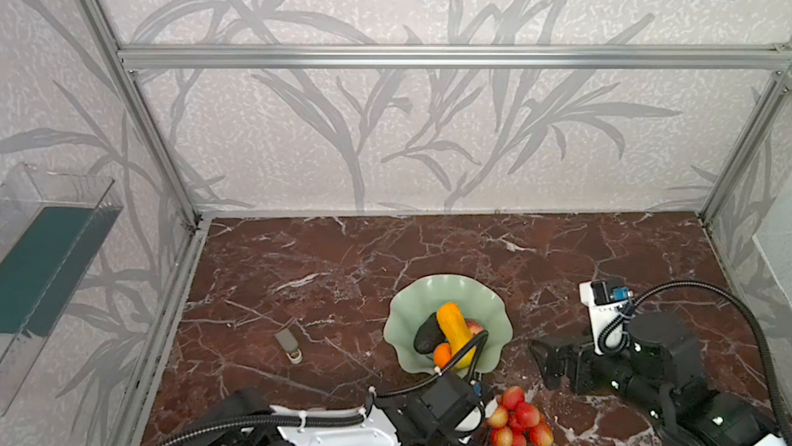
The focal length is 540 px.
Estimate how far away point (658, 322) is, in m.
0.59
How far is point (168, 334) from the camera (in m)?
1.06
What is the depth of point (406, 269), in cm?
114.2
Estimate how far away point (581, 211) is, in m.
1.25
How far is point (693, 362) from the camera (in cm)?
56.9
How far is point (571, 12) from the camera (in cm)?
93.3
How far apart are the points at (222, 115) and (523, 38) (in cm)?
59.4
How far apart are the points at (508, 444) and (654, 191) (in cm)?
71.9
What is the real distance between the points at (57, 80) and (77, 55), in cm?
7.2
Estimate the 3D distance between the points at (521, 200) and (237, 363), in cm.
70.2
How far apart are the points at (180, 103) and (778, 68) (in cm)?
111.0
